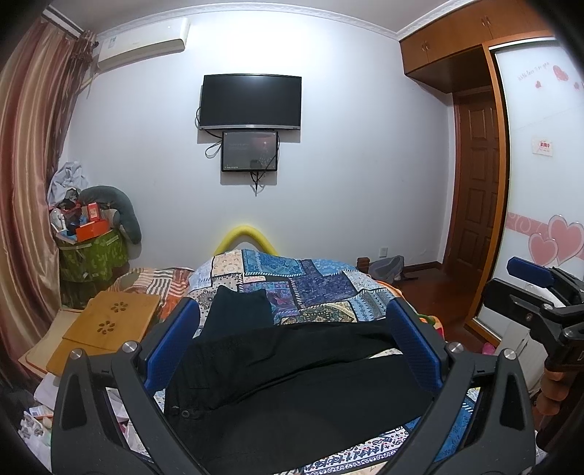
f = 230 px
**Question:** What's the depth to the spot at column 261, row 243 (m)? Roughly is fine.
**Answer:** The depth is 1.69 meters.

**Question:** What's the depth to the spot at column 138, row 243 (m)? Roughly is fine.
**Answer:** The depth is 1.48 meters.

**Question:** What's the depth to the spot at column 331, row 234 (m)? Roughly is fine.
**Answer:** The depth is 1.82 meters.

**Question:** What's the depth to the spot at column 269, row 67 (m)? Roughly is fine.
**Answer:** The depth is 1.32 meters.

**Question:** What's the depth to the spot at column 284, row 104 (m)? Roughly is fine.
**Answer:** The depth is 1.38 meters.

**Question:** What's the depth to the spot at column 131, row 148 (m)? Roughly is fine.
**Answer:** The depth is 1.27 meters.

